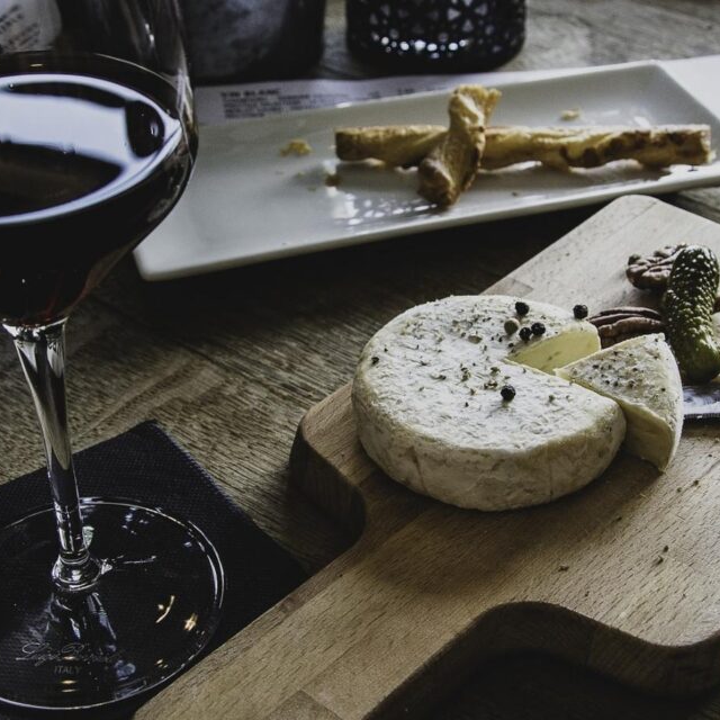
**Question:** Which sits closer to the camera, the white rectangular plate or the wine glass base, in this frame?
**Answer:** The wine glass base

**Question:** Which sits closer to the camera, pixel (550, 513) or the breadstick seen at (536, 145), in this frame?
**Answer:** Pixel (550, 513)

**Question:** Compute the norm of the vector from the white rectangular plate seen at (388, 201) to the green cornichon pickle seen at (693, 314).
**Answer:** About 0.164 m

**Question:** Work out how far the pecan nut half seen at (627, 324) is from the wine glass base seen at (83, 624).
**Answer:** About 0.219 m

**Question:** What's the range from the camera to pixel (48, 564)?
**Answer:** About 0.550 m

**Question:** How far away from the viewer does the pecan nut half seen at (627, 324) sit?
**Answer:** About 0.624 m

